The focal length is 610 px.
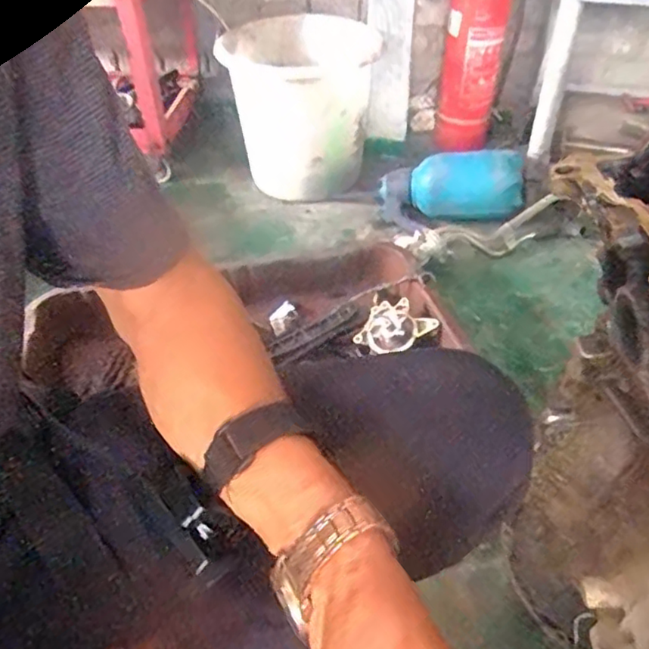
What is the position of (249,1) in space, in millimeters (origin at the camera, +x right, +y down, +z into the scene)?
(-181, -787, 1480)

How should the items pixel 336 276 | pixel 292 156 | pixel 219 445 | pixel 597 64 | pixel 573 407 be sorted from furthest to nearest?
pixel 597 64 > pixel 292 156 > pixel 336 276 > pixel 573 407 > pixel 219 445

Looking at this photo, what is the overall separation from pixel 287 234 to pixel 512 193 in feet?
1.511

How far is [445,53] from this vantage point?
4.733 feet

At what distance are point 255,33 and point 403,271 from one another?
658 mm

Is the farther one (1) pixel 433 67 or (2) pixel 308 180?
(1) pixel 433 67

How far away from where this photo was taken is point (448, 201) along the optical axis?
4.079 feet

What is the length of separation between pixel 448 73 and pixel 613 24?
388 millimetres

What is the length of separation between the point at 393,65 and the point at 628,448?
42.40 inches

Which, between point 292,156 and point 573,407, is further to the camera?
point 292,156

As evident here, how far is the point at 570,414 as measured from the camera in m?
0.505

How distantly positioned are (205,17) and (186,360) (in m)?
1.413

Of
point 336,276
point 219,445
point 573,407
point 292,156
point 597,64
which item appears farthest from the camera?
point 597,64

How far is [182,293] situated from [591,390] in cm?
32.6

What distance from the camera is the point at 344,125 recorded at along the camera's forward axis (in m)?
1.220

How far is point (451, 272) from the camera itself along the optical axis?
3.754 ft

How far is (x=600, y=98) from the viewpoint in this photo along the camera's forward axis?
4.484 feet

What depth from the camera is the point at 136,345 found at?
1.215ft

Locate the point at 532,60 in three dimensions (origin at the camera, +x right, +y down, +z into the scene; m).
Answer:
(0.437, -0.554, 1.268)

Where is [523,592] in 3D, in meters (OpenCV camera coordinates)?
(0.219, 0.296, 0.663)

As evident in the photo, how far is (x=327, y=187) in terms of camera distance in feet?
4.342

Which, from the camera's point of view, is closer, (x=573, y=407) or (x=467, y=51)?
(x=573, y=407)

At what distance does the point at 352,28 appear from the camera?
1.198 metres
